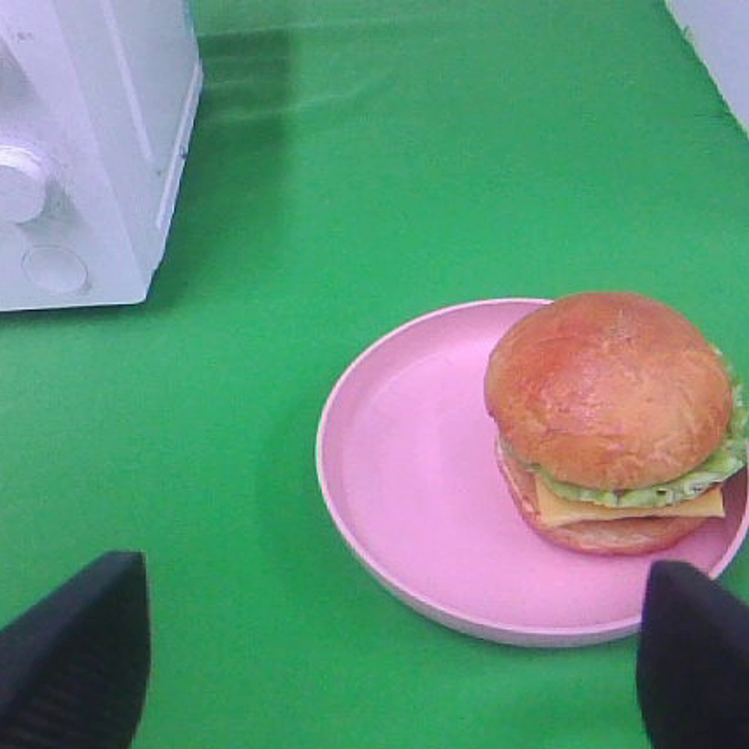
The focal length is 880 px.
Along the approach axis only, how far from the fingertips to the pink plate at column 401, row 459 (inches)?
Counting only the direction the gripper points, the pink plate at column 401, row 459 is ahead of the jaw tips by 12.0 in.
